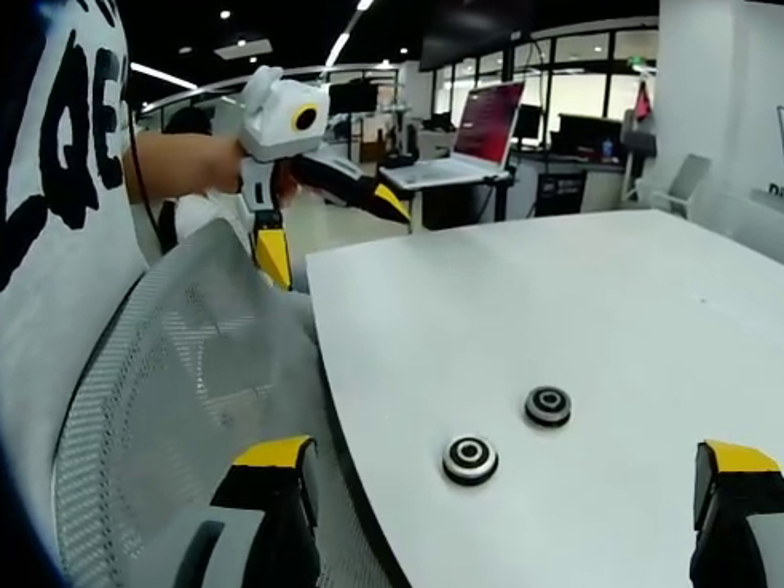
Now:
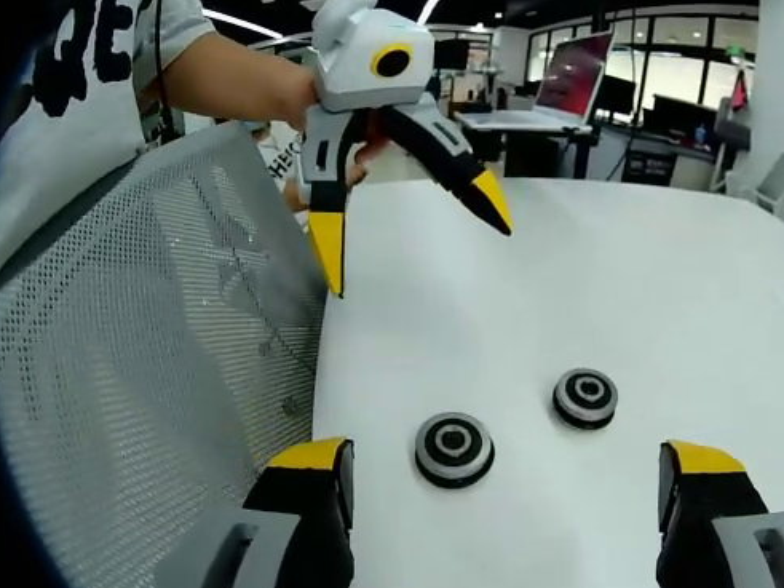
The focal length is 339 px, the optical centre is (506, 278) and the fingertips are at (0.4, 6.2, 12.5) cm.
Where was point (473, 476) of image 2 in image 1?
[486, 475]
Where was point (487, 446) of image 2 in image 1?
[493, 452]
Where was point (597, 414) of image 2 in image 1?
[559, 415]
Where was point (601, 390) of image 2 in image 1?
[558, 399]
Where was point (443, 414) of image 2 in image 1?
[458, 435]
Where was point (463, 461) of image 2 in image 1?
[478, 464]
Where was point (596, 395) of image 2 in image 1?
[555, 402]
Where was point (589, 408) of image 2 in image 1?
[552, 412]
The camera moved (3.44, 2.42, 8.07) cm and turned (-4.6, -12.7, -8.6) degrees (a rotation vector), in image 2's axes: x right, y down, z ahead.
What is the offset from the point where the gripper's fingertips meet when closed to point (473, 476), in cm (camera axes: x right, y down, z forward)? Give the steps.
Same point in image 1: (486, 475)
Lens distortion: significant, but it mostly cancels in the depth
Without the rotation = (486, 475) rotated by (4.6, 12.7, 8.6) degrees = (534, 441)
Parallax in x = 534 - 473 = 61 px
Pixels from centre = 534 - 506 = 28 px
Depth = (focal length * move right - pixels from centre * move ahead) / parallax = (339 * 3.44 - 28 * 8.07) / 61 = (1166.16 - 225.96) / 61 = 940.2 / 61 = 15.4 cm
Right of the camera: about -1.7 cm
Down from the camera: about 10.3 cm
From the fingertips = (right, down, depth) - fingertips = (-1.7, 10.3, 15.4) - (0.4, 6.2, 12.5) = (-2.1, 4.1, 2.9) cm
Between the fingers? no
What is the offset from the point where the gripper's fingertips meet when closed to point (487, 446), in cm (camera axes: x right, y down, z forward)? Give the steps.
Same point in image 1: (493, 452)
Lens distortion: too large to triangulate
Depth: about 16.8 cm
Right of the camera: about -1.0 cm
Down from the camera: about 9.1 cm
From the fingertips = (right, down, depth) - fingertips = (-1.0, 9.1, 16.8) - (0.4, 6.2, 12.5) = (-1.4, 2.9, 4.3) cm
Between the fingers? no
